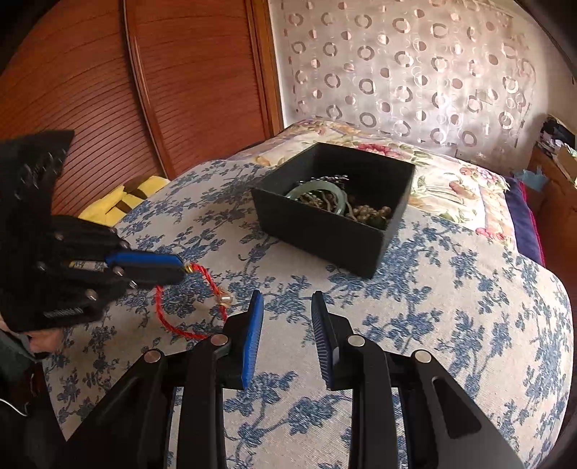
| the spot at pixel [365, 83] depth from viewpoint | 146.6 centimetres. |
| the spot at pixel [323, 88] z distance from camera | 170.2 centimetres. |
| 3D dist the spot at pixel [365, 83] to the spot at pixel [327, 228] | 198.8 centimetres. |
| the spot at pixel [379, 171] camera range | 23.0 centimetres. |
| lens-to-spot at pixel [327, 228] distance | 17.1 centimetres. |
